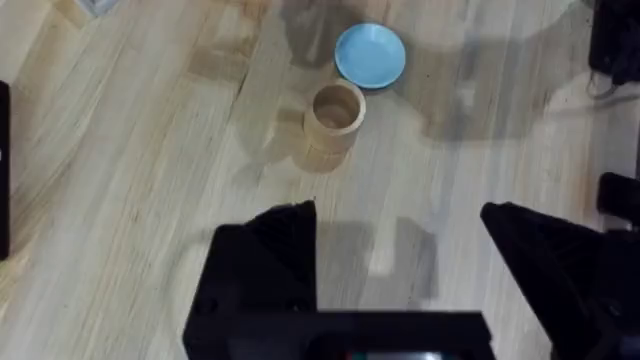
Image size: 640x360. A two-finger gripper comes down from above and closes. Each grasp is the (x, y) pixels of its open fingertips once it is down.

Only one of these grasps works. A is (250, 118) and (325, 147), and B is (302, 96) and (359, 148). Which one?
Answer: B

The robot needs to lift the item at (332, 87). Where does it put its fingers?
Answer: [[296, 108], [369, 128]]

